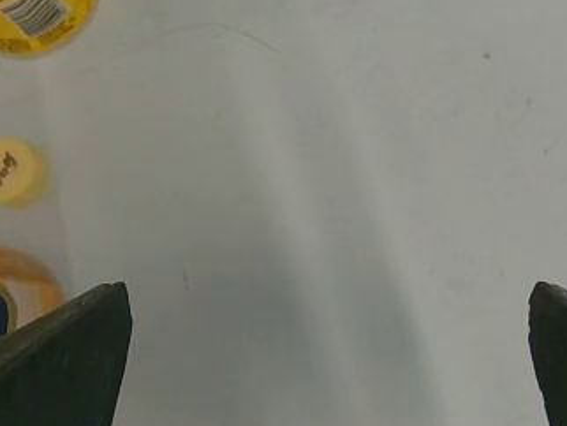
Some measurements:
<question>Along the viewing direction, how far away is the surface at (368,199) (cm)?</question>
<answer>28.9 centimetres</answer>
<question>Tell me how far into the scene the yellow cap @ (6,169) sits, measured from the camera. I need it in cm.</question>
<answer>30.5 centimetres</answer>
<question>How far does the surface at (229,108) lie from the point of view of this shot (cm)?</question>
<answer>30.7 centimetres</answer>
